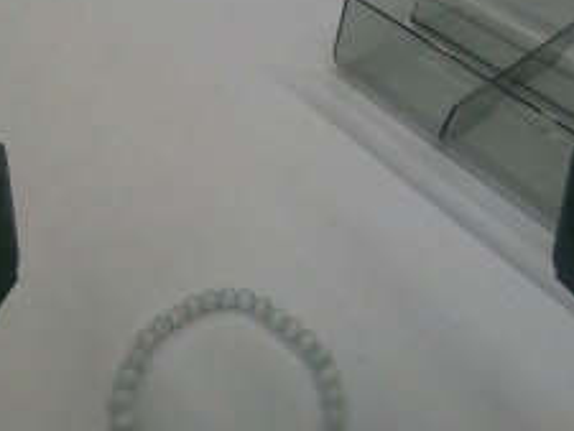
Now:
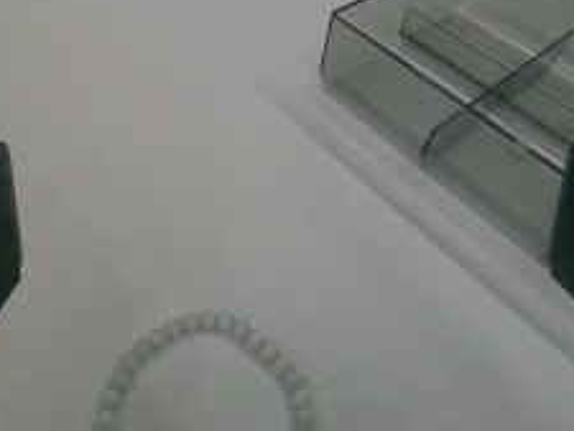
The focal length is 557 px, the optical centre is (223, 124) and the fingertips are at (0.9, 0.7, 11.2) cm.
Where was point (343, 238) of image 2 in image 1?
[363, 218]
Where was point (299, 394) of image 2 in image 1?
[326, 372]
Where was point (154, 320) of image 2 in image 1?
[171, 297]
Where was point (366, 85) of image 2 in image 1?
[380, 69]
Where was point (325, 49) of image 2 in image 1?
[339, 30]
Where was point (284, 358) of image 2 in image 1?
[309, 335]
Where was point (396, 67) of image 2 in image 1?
[415, 44]
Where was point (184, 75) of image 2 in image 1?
[193, 59]
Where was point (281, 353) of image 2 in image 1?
[306, 330]
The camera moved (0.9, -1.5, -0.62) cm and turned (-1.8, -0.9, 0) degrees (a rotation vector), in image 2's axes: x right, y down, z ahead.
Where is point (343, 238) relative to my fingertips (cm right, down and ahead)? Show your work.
Match in image 1: (363, 218)
Lens distortion: small
With the camera's turn undone = (363, 218) rotated by (1.8, 0.9, 0) degrees = (372, 200)
Disparity in y = 200 - 238 = -38 px
Pixels from centre = 200 - 124 = 76 px
Depth = (focal length * move down - pixels from centre * move ahead) / disparity = (557 * (-1.5) - 76 * (-0.62)) / (-38) = (-835.5 - (-47.12)) / (-38) = -788.38 / (-38) = 20.7 cm
Right of the camera = (x - centre x) * depth / focal length = (343 - 223) * 20.7 / 557 = 4.5 cm
Down from the camera = (y - centre y) * depth / focal length = (238 - 124) * 20.7 / 557 = 4.2 cm
From the fingertips = (right, down, depth) - fingertips = (4.5, 4.2, 20.7) - (0.9, 0.7, 11.2) = (3.6, 3.5, 9.5) cm
Is that point where the fingertips would close? no
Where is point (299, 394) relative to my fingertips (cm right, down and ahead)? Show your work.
Match in image 1: (326, 372)
Lens distortion: small
With the camera's turn undone = (326, 372) rotated by (1.8, 0.9, 0) degrees = (334, 352)
Disparity in y = 352 - 394 = -42 px
Pixels from centre = 352 - 124 = 228 px
Depth = (focal length * move down - pixels from centre * move ahead) / disparity = (557 * (-1.5) - 228 * (-0.62)) / (-42) = (-835.5 - (-141.36)) / (-42) = -694.14 / (-42) = 16.5 cm
Right of the camera = (x - centre x) * depth / focal length = (299 - 223) * 16.5 / 557 = 2.3 cm
Down from the camera = (y - centre y) * depth / focal length = (394 - 124) * 16.5 / 557 = 8.0 cm
From the fingertips = (right, down, depth) - fingertips = (2.3, 8.0, 16.5) - (0.9, 0.7, 11.2) = (1.4, 7.3, 5.3) cm
Is that point where the fingertips would close? no
